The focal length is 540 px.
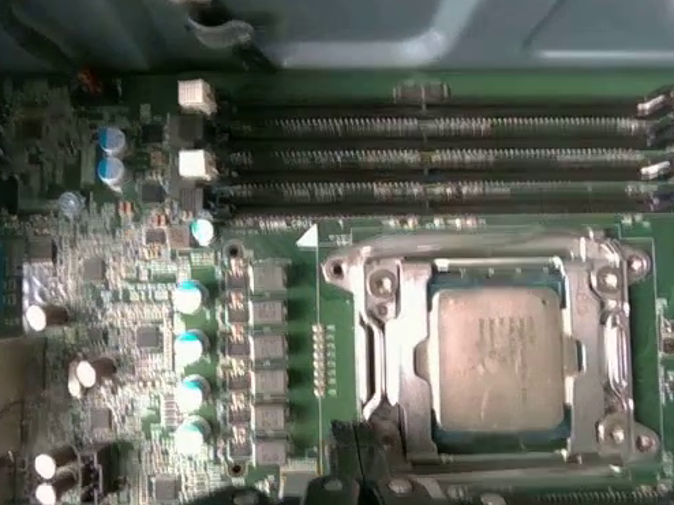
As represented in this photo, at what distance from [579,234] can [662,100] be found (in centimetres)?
4.8

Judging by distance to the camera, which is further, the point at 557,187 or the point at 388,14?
the point at 557,187

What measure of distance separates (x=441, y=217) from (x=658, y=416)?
0.094 meters

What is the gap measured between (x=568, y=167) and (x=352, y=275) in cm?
7.7

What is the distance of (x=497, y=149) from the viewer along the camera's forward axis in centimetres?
17.4

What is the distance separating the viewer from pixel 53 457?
15.1 cm

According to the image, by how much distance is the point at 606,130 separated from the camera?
17.5cm

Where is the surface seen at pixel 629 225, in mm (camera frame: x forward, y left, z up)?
(176, -95, 9)

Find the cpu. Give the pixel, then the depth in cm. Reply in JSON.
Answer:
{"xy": [501, 354], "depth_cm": 16.3}

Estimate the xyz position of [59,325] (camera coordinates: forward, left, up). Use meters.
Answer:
(0.165, 0.086, -0.023)

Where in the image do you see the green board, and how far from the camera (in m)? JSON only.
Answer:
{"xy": [141, 325], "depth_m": 0.166}

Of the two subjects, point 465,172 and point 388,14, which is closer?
point 388,14

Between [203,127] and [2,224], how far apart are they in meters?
0.073

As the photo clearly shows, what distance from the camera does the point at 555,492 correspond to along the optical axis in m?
0.167

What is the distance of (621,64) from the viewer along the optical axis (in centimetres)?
17.6

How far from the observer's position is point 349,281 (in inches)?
6.64

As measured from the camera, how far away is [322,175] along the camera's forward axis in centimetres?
17.1

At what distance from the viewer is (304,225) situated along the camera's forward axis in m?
0.171
